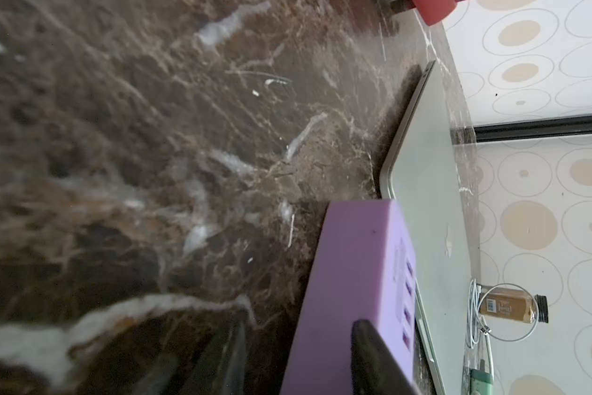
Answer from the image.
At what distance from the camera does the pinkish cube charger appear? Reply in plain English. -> The image puts the pinkish cube charger at a depth of 11.6 cm.
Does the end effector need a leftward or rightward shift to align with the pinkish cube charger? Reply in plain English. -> The pinkish cube charger is positioned to the gripper's right.
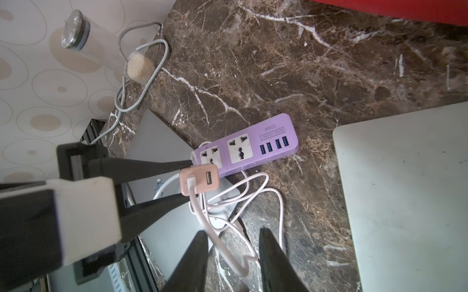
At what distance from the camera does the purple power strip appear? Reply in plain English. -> The image puts the purple power strip at a depth of 22.4 cm.
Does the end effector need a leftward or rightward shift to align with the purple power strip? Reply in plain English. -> The purple power strip is positioned to the gripper's right.
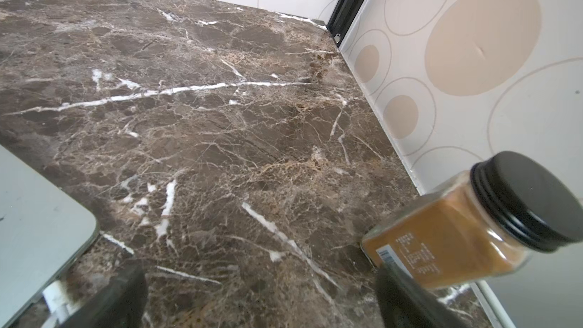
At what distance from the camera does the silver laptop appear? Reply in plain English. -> The image puts the silver laptop at a depth of 12.6 cm.
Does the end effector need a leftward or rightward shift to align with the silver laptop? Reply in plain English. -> The silver laptop is positioned to the gripper's left.
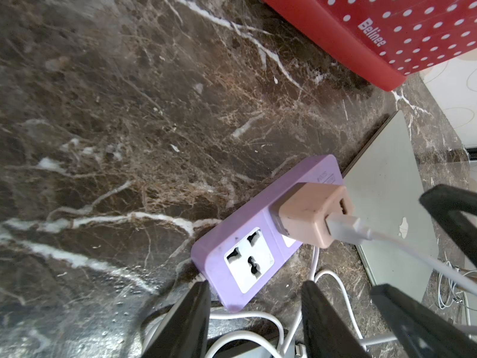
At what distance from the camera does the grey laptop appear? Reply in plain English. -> The image puts the grey laptop at a depth of 29.2 cm.
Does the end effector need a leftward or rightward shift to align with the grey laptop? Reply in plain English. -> The grey laptop is positioned to the gripper's right.
